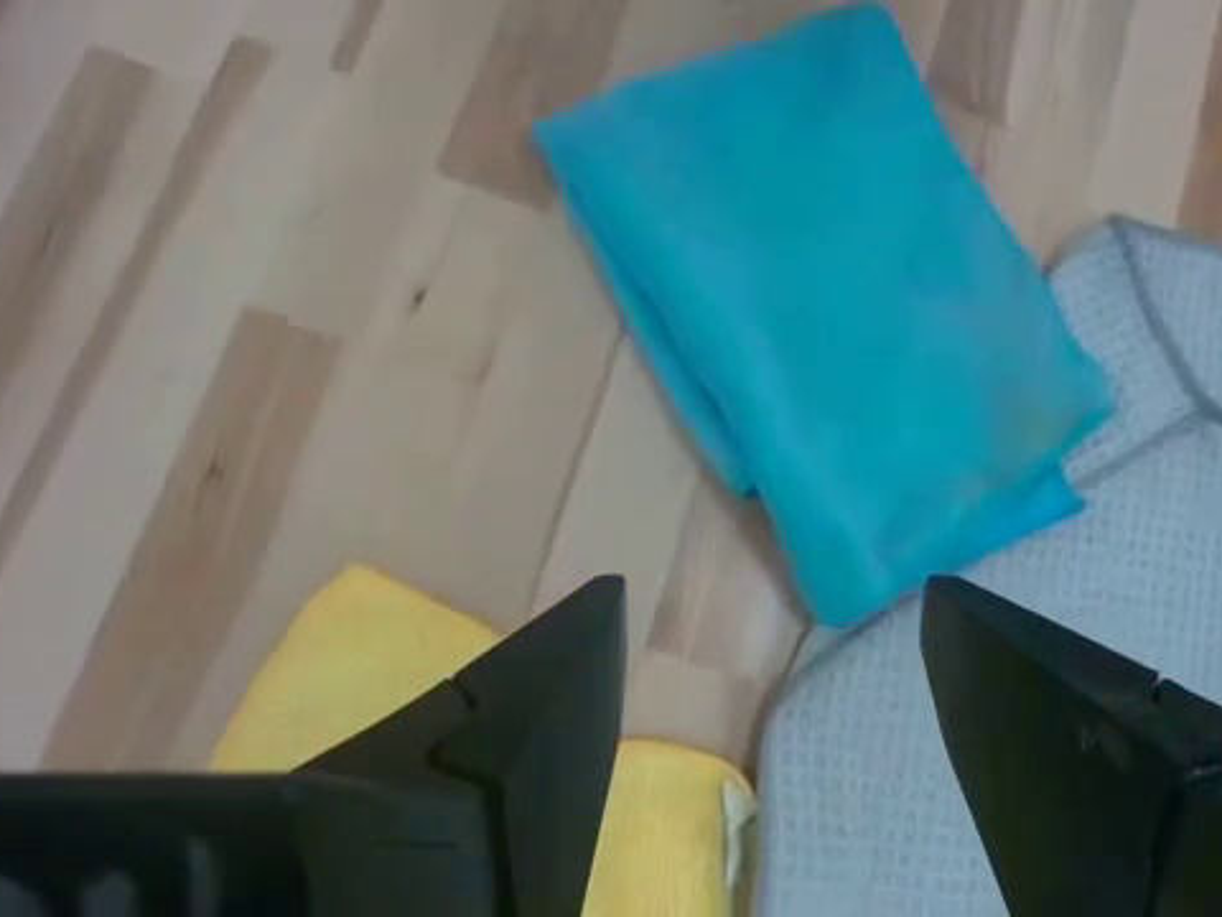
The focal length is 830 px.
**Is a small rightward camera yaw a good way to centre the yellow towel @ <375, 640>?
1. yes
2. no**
2

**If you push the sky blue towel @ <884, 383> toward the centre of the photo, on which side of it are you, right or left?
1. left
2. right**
2

